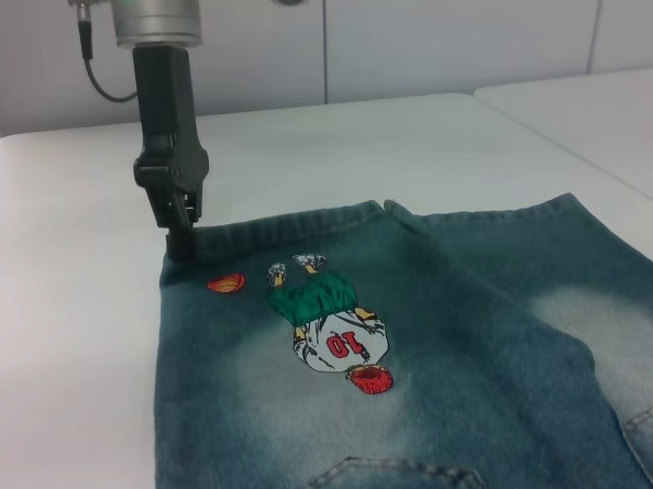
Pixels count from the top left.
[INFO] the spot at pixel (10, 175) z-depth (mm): 672
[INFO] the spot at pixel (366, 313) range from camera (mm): 453
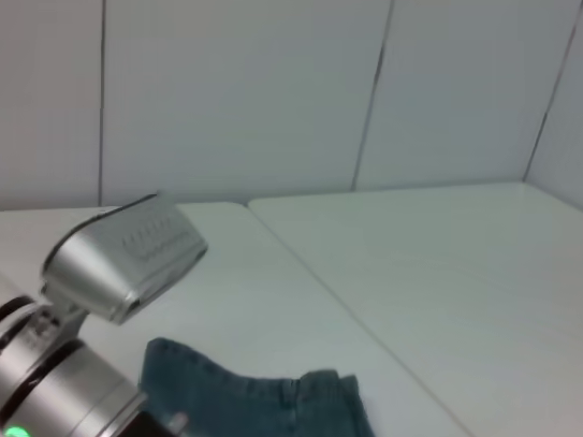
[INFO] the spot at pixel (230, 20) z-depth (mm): 811
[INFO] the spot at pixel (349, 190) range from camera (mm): 1020
